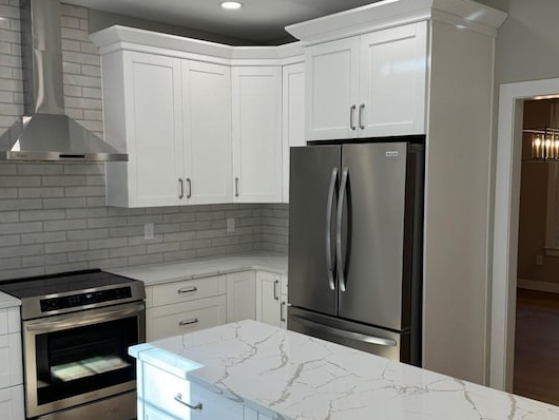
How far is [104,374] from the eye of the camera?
362 cm

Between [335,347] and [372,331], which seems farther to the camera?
[372,331]

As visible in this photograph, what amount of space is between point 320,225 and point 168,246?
1529 millimetres

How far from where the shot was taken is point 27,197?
3.80 m

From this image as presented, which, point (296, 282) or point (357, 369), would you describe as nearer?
point (357, 369)

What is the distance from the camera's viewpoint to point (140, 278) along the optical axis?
3894 millimetres

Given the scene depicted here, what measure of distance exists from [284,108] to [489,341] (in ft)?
7.07

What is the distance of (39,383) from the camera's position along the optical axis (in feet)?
10.9

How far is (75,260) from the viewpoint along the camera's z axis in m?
4.05

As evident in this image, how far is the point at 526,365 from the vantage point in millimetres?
4819

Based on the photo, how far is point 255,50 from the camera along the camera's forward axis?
14.4 feet

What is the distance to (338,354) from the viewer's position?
2.26 metres

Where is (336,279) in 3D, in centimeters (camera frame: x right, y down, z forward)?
(34, 40, 344)

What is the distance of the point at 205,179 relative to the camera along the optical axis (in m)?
4.35

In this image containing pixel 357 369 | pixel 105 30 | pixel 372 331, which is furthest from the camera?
pixel 105 30

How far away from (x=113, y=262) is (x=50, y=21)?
64.9 inches

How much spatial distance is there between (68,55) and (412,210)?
8.15ft

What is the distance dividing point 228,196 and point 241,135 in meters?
0.47

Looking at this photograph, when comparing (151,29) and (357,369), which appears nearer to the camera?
(357,369)

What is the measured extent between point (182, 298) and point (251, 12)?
2039 millimetres

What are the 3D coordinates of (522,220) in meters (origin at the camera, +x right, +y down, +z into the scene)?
(3.21, 0.13, 7.79)

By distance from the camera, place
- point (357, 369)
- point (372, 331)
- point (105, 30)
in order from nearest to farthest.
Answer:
point (357, 369)
point (372, 331)
point (105, 30)

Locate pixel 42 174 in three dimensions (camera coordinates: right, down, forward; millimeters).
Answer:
(-1538, -229, 3862)
